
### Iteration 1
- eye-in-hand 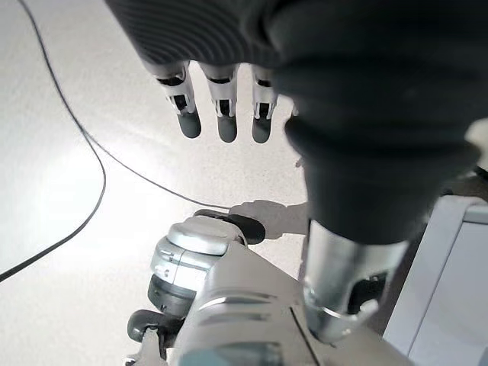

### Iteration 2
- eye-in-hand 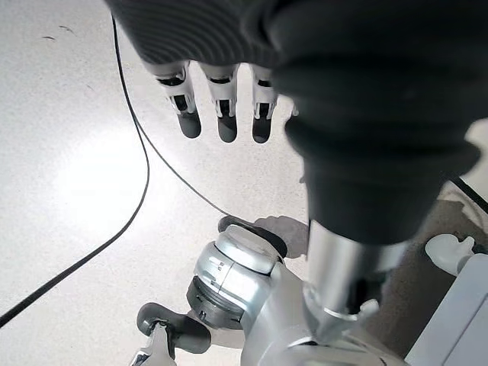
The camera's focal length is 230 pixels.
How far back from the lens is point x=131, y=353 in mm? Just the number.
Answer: 621
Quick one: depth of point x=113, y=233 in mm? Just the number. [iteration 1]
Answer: 608
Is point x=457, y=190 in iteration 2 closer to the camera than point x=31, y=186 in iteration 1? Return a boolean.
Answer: False
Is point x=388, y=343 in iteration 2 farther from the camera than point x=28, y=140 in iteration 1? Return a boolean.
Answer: True
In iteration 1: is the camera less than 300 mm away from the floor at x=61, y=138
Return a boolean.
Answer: False
